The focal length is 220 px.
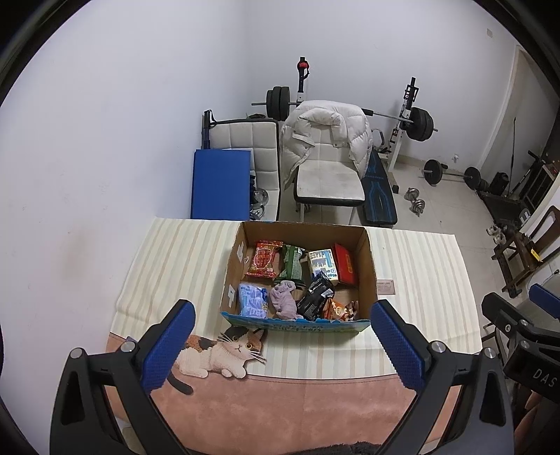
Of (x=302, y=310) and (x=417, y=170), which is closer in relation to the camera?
(x=302, y=310)

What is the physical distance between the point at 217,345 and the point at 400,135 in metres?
1.990

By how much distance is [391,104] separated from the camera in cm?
151.9

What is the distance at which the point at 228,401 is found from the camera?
13.99 inches

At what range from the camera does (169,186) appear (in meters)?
0.754

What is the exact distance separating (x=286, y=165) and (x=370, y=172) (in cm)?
74.9

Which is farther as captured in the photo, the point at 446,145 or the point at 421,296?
the point at 446,145

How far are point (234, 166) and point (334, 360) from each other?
0.896 meters

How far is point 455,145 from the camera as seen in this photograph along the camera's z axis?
1.632 metres

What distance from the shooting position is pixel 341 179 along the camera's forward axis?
1238mm

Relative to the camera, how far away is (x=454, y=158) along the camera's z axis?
1.768 m

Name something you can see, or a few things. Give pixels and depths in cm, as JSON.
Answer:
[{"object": "orange pack", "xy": [338, 310], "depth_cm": 44.0}, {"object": "cardboard box", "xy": [371, 266], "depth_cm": 44.9}, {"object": "green pack", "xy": [291, 266], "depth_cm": 52.1}, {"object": "red box", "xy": [345, 268], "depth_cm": 51.2}, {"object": "puffy jacket", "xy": [356, 129], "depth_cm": 113.4}, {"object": "white-blue carton", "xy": [322, 266], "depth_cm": 51.1}]

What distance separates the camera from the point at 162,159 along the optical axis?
2.206 feet

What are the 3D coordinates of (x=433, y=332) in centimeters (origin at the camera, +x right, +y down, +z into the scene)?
(41.1, 26.8, 43.0)

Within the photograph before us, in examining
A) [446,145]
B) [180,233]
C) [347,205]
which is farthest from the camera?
[446,145]

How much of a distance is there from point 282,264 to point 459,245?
1687mm

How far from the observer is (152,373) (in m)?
0.061

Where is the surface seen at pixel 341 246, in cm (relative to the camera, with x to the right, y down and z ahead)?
(15.5, 3.3, 55.4)
